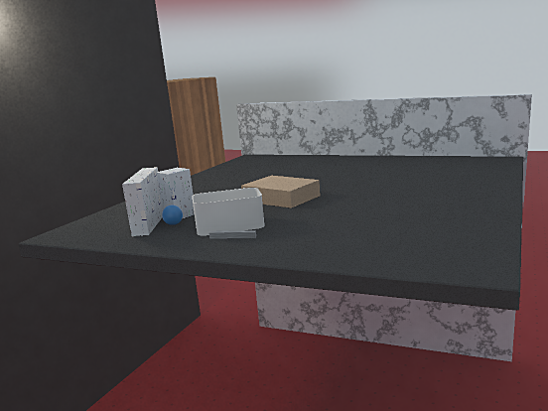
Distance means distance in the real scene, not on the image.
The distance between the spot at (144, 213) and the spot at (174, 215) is 6.4 cm.
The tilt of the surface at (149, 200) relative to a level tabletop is 90°.
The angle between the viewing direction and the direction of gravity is 75°.
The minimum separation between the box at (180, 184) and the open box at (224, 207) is 6.3 cm.
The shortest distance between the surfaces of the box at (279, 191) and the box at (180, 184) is 12.4 cm.
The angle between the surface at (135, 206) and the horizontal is 90°.
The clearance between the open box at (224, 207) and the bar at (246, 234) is 1.3 cm.
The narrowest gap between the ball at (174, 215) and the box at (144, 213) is 1.6 cm.
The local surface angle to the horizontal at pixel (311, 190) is 89°.
